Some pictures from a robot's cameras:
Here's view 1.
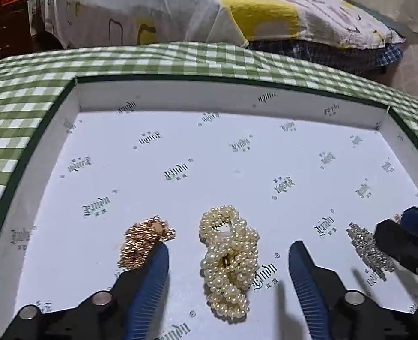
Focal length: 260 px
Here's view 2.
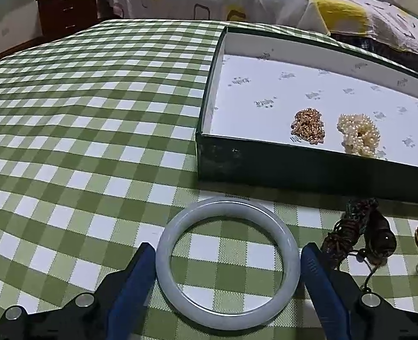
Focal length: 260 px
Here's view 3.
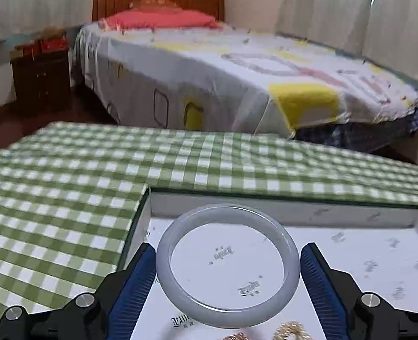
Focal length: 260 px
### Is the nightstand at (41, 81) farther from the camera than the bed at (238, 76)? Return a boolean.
true

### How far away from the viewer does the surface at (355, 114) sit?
approx. 638mm

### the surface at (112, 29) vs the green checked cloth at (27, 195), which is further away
the surface at (112, 29)

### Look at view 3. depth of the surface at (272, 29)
approx. 2051mm

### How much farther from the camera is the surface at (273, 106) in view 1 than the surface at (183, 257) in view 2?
114mm

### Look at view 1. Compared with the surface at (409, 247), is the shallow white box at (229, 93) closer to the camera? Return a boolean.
false

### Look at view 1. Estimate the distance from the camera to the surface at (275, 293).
approx. 127mm

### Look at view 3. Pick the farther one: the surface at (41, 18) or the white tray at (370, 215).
the surface at (41, 18)

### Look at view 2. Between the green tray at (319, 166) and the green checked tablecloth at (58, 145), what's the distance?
approx. 180mm

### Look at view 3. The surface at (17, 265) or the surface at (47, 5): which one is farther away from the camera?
the surface at (47, 5)

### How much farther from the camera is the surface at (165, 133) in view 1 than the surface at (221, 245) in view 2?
79mm

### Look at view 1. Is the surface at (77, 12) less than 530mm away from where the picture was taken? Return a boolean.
false

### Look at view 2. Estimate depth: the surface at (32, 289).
approx. 103mm

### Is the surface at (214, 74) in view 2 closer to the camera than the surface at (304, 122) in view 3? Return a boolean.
true

